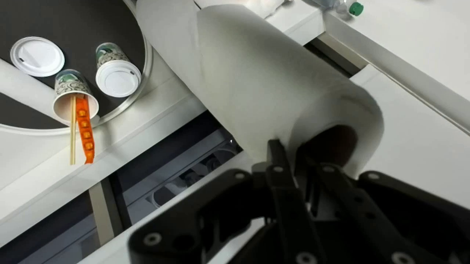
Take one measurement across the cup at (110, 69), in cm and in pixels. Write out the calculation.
Real size ≈ 13.4 cm
Edge pixels: (95, 51), (131, 93)
Size in pixels = √((131 − 95)² + (93 − 51)²) = 55 px
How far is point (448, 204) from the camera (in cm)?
10.4
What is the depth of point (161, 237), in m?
0.085
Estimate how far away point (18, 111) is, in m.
0.637
